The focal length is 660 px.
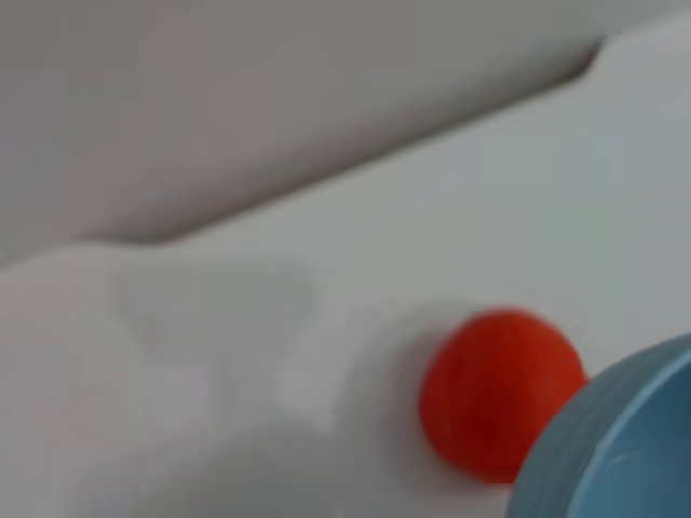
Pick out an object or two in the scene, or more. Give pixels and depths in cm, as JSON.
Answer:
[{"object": "red round toy", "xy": [497, 391], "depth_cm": 29.2}]

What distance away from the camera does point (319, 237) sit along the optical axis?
0.381 metres

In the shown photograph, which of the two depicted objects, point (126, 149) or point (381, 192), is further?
point (381, 192)

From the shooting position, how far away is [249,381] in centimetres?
33.7

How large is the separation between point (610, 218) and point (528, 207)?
0.051 meters

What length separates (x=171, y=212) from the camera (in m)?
0.382

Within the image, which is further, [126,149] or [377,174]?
[377,174]

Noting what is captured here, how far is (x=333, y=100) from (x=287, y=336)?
0.133 meters

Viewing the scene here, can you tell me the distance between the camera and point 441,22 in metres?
0.357

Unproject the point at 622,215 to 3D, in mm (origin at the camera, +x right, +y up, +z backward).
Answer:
(176, 29, -410)

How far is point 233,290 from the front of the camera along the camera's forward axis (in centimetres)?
36.0

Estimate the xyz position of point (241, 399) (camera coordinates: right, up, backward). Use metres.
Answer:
(-0.049, -0.070, -0.332)

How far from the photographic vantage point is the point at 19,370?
1.077 ft

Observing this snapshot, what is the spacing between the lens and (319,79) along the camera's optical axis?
0.347 m

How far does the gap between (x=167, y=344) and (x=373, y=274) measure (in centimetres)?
11.8

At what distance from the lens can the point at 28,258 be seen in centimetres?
35.4

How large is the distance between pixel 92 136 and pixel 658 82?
38.2cm
